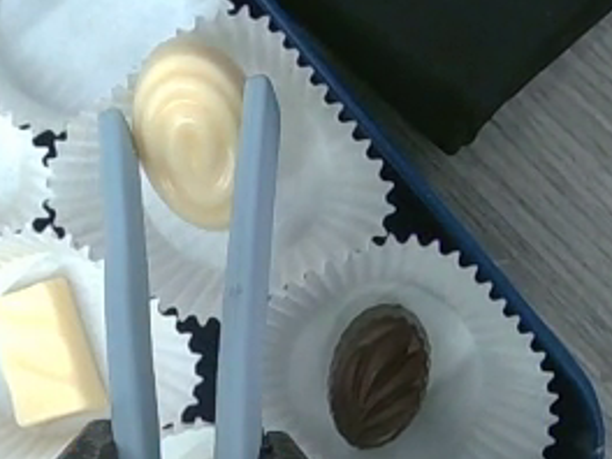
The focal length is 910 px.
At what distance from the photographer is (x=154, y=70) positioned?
0.176m

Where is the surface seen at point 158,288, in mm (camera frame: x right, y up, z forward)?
(-33, -13, 203)

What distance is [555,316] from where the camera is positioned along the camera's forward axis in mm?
229

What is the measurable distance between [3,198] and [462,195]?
11.3 cm

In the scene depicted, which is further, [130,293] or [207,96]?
[207,96]

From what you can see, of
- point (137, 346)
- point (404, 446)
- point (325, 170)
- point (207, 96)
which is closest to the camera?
point (137, 346)

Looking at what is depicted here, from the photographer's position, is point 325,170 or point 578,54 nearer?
point 325,170

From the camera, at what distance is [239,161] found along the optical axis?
0.163 m

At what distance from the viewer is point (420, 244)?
0.660 ft

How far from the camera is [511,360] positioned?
20.1 cm

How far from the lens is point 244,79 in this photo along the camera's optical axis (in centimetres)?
17.9

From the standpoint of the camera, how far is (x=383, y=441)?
0.217 metres

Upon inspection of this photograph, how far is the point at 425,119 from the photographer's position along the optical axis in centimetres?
21.9

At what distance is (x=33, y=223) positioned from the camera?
0.209 m

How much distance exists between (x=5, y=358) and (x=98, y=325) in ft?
0.081

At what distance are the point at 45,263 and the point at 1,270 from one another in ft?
0.042

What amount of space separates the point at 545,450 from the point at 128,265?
0.104m

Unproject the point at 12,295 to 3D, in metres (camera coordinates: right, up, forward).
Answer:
(-0.071, -0.016, 0.213)

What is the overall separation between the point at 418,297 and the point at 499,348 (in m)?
0.022

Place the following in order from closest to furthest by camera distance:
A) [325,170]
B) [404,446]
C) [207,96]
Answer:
[207,96]
[325,170]
[404,446]

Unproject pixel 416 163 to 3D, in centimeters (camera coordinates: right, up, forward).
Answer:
(2.7, 1.6, 23.2)

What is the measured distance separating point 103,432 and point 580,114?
0.488 ft

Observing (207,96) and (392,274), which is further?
(392,274)
